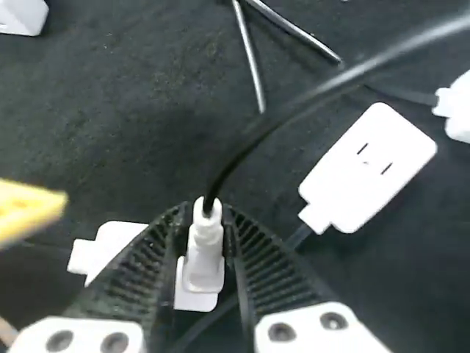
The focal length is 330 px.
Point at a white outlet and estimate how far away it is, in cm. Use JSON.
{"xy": [367, 177], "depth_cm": 14.2}
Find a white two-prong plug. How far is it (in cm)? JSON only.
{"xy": [200, 259], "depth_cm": 12.1}
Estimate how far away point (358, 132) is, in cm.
14.5
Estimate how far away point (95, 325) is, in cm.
7.6
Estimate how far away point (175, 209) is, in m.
0.125
